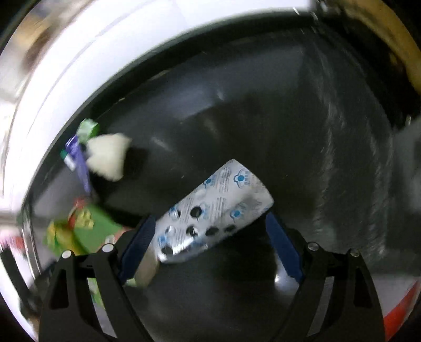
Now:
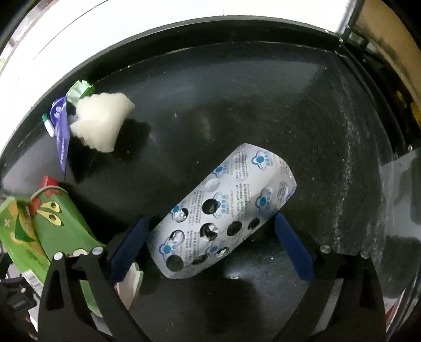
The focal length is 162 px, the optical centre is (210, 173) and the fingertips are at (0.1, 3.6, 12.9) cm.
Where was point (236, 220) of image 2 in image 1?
[213, 226]
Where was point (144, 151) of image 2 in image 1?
[147, 171]
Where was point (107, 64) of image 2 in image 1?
[104, 101]
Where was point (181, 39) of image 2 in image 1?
[158, 65]
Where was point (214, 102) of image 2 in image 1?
[200, 118]
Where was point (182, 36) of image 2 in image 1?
[158, 62]
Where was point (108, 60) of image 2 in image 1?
[104, 98]
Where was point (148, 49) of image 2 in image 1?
[134, 80]
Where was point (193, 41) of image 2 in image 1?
[169, 63]
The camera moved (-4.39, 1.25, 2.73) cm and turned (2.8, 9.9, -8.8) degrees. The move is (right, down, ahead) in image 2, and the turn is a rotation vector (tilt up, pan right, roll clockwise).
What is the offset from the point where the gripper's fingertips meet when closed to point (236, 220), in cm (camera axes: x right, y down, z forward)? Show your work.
In image 1: (213, 226)
Lens distortion: small
Corrected for the turn = (213, 226) rotated by (-2.8, -9.9, 8.8) degrees = (176, 233)
Shift in x = 176 − 236 = -60 px
Pixels from centre = 176 − 210 = -34 px
Depth = (focal length × move right − pixels from centre × move ahead) / shift = (162 × (-4.39) − (-34) × 2.73) / (-60) = (-711.18 − (-92.82)) / (-60) = -618.36 / (-60) = 10.3 cm
Right of the camera = (x − centre x) × depth / focal length = (236 − 210) × 10.3 / 162 = 1.7 cm
Down from the camera = (y − centre y) × depth / focal length = (220 − 173) × 10.3 / 162 = 3.0 cm
Offset = (right, down, depth) − fingertips = (1.7, 3.0, 10.3) − (0.1, 3.6, 12.9) = (1.6, -0.6, -2.6) cm
Would closing now pinch that exact spot? maybe
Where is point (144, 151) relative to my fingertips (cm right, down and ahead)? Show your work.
In image 1: (147, 171)
Lens distortion: small
Corrected for the turn = (147, 171) rotated by (-2.8, -9.9, 8.8) degrees = (113, 166)
Shift in x = 113 − 144 = -31 px
Pixels from centre = 113 − 210 = -97 px
Depth = (focal length × move right − pixels from centre × move ahead) / shift = (162 × (-4.39) − (-97) × 2.73) / (-31) = (-711.18 − (-264.81)) / (-31) = -446.37 / (-31) = 14.4 cm
Right of the camera ≈ -6.3 cm
Down from the camera ≈ -2.0 cm
Offset = (right, down, depth) − fingertips = (-6.3, -2.0, 14.4) − (0.1, 3.6, 12.9) = (-6.4, -5.6, 1.5) cm
Would closing now pinch that exact spot? no
